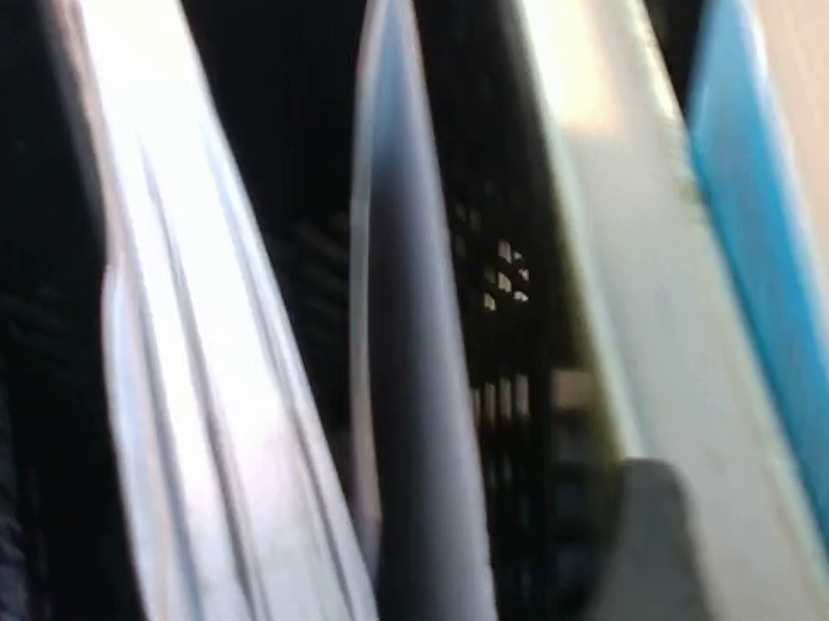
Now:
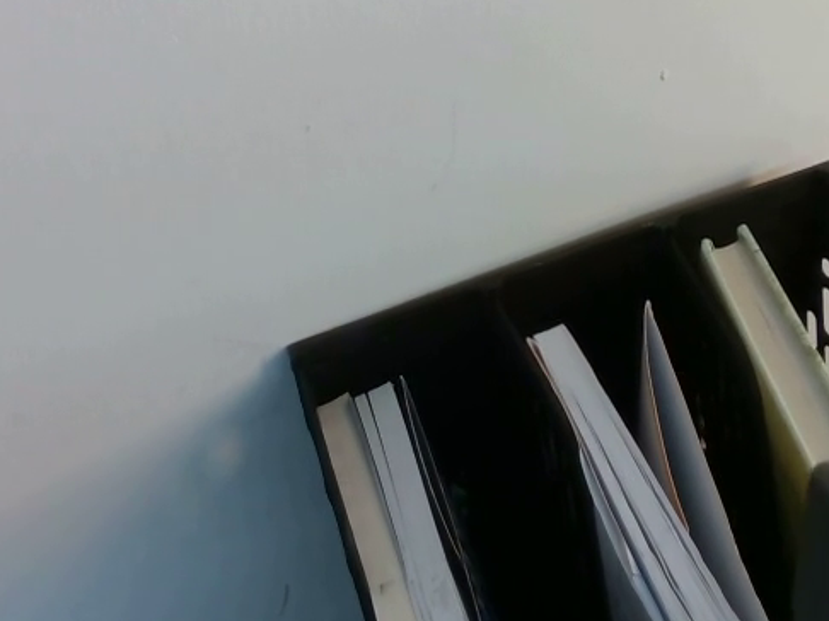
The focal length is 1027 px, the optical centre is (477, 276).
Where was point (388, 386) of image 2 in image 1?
out of view
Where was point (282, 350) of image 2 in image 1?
out of view
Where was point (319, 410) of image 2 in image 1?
out of view
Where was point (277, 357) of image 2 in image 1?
out of view
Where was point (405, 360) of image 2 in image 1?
out of view
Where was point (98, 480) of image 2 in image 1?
out of view
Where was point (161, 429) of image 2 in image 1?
out of view
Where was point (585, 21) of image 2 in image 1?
out of view
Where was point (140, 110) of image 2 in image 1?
out of view
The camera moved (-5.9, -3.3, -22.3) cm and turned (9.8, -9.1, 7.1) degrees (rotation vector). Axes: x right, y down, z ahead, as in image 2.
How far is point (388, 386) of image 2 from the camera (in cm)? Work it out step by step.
Same point in image 1: out of view, so can't triangulate
Depth ~ 40.2 cm
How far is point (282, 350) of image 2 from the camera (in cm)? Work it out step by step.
Same point in image 1: out of view, so can't triangulate
Depth ~ 38.6 cm
